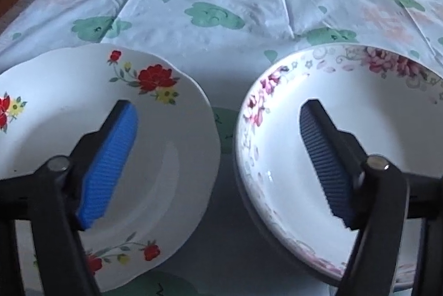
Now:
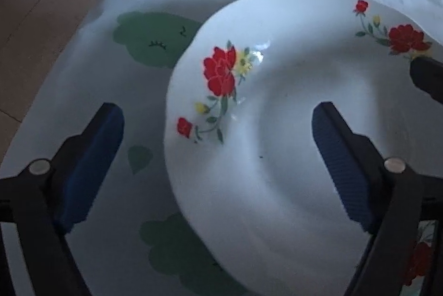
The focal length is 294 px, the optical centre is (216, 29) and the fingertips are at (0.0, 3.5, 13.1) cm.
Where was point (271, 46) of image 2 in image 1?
[39, 95]
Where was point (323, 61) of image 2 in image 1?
[81, 102]
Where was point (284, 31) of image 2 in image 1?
[49, 83]
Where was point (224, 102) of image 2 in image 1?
out of view
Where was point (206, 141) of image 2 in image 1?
out of view
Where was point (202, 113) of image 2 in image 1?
out of view
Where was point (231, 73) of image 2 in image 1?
[5, 114]
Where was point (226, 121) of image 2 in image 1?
out of view
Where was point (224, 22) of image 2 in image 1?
[4, 80]
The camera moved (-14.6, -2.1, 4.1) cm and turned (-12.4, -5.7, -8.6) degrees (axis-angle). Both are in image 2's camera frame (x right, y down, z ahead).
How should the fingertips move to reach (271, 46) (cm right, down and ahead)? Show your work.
In image 1: (39, 95)
Lens distortion: too large to triangulate
Depth ≈ 16.2 cm
Right of the camera = (x − centre x) × depth / focal length = (271 − 216) × 16.2 / 294 = 3.0 cm
Down from the camera = (y − centre y) × depth / focal length = (46 − 29) × 16.2 / 294 = 0.9 cm
From the fingertips = (right, down, depth) − fingertips = (3.0, 0.9, 16.2) − (0.0, 3.5, 13.1) = (3.0, -2.6, 3.1) cm
Would the fingertips close on that exact spot? no
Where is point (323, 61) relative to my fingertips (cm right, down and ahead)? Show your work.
In image 1: (81, 102)
Lens distortion: too large to triangulate
Depth ≈ 16.8 cm
Right of the camera ≈ 6.4 cm
Down from the camera ≈ 2.0 cm
From the fingertips = (right, down, depth) − fingertips = (6.4, 2.0, 16.8) − (0.0, 3.5, 13.1) = (6.4, -1.5, 3.7) cm
Would the fingertips close on that exact spot? no
